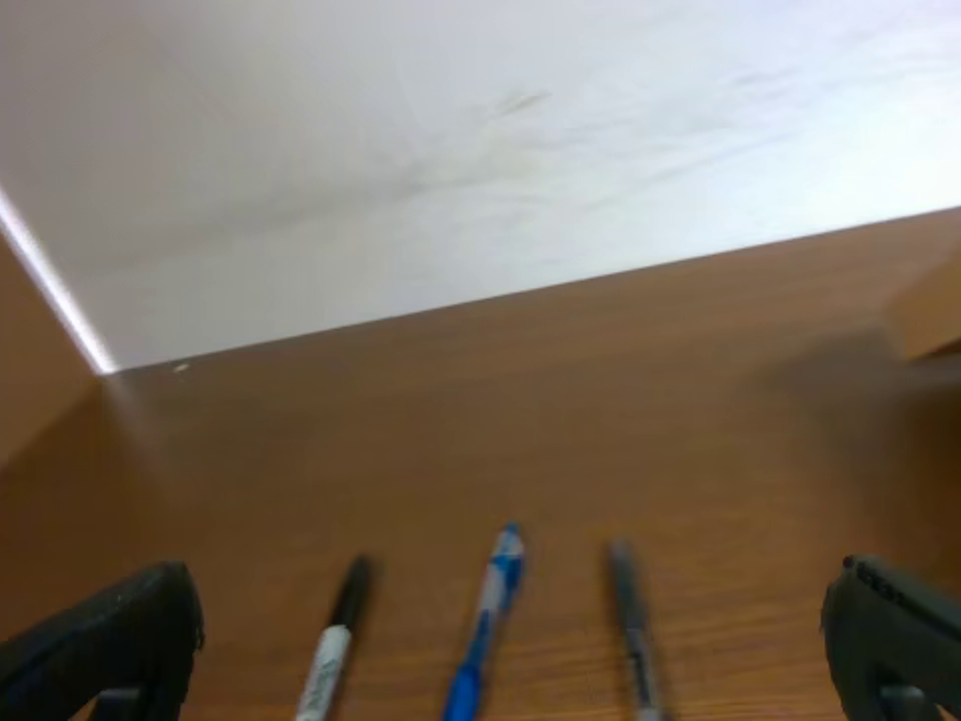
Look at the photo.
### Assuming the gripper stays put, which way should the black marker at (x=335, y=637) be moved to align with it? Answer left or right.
Right

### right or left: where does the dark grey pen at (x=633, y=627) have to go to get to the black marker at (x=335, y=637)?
Left

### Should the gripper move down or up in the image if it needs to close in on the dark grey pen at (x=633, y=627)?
Down

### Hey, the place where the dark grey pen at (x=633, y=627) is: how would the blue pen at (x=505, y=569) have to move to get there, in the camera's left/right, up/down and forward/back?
Right by 57 millimetres, down by 13 millimetres and back by 38 millimetres

